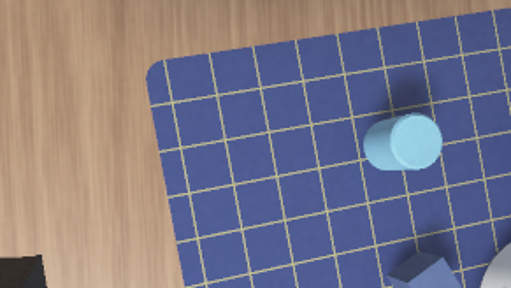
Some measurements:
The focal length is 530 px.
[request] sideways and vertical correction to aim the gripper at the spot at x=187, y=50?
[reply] left by 30 millimetres / up by 28 millimetres
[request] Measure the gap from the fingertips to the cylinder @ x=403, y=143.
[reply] 172 millimetres
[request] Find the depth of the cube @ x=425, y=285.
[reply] 278 millimetres
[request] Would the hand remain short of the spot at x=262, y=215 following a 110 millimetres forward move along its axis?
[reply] yes
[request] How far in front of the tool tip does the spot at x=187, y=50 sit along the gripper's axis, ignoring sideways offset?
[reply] 189 millimetres
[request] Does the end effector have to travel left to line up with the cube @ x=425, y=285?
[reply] no
